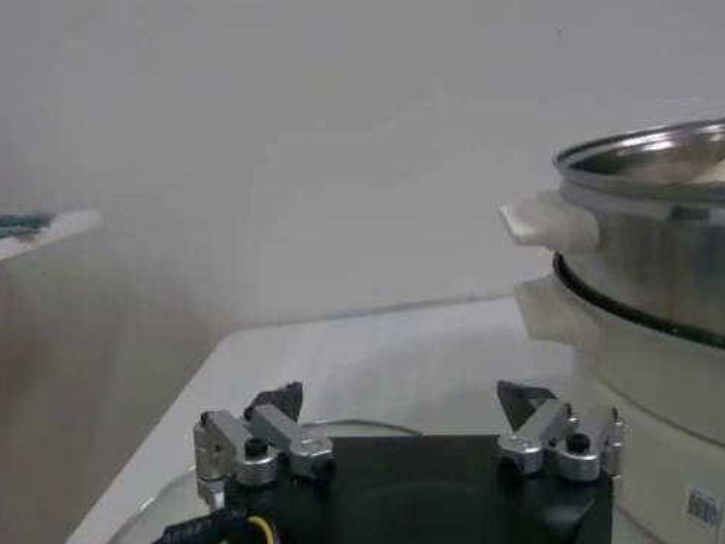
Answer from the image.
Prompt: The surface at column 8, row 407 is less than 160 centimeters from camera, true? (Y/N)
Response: Y

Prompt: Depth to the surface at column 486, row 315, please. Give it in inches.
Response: That's 24.5 inches.

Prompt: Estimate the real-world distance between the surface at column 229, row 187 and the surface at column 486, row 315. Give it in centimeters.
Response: About 37.8 centimeters.

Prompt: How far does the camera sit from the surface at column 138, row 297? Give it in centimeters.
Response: 71.5 centimeters from the camera.

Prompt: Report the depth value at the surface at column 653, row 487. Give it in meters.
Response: Roughly 0.262 meters from the viewpoint.

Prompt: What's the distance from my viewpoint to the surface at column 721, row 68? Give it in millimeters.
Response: About 556 millimeters.

